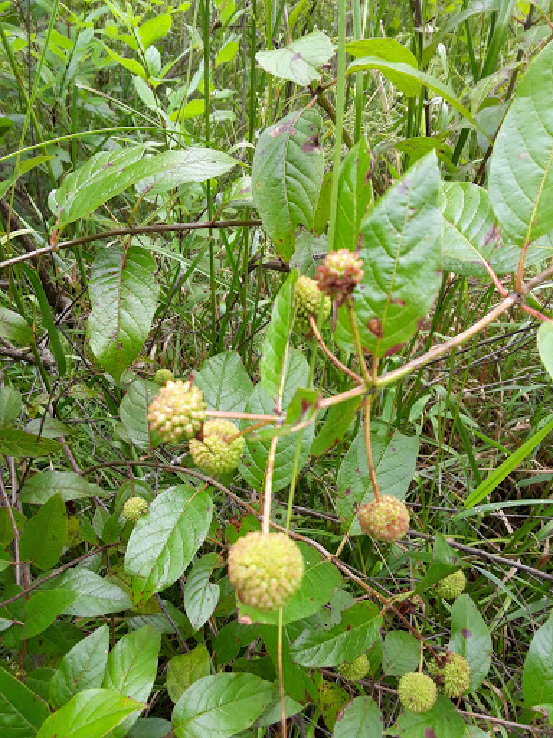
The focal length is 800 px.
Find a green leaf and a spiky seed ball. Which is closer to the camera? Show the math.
Green leaf: pixel (398, 263), depth: about 26.8 cm
Spiky seed ball: pixel (265, 570), depth: about 23.9 cm
Comparison: 23.9 < 26.8
Answer: spiky seed ball
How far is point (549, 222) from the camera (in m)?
0.31
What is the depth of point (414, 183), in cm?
26.1
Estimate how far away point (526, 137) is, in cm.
30.6
